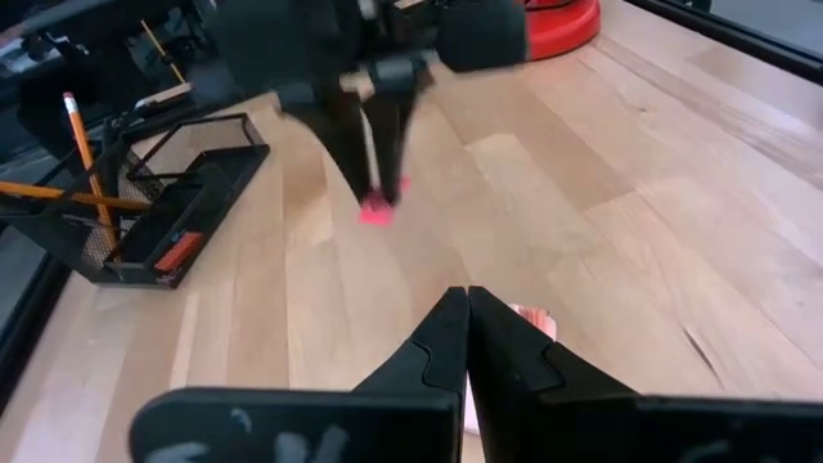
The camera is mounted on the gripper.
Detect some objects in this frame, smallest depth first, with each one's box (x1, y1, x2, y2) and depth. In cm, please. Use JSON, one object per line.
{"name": "orange pencil", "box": [0, 181, 149, 211], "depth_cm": 30.0}
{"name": "orange pencil", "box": [63, 93, 117, 250], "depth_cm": 38.1}
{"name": "red eraser", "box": [154, 232, 203, 271], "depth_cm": 39.3}
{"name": "black mesh desk organizer", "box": [0, 114, 269, 288], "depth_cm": 41.9}
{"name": "red round object", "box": [526, 0, 601, 60], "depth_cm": 46.4}

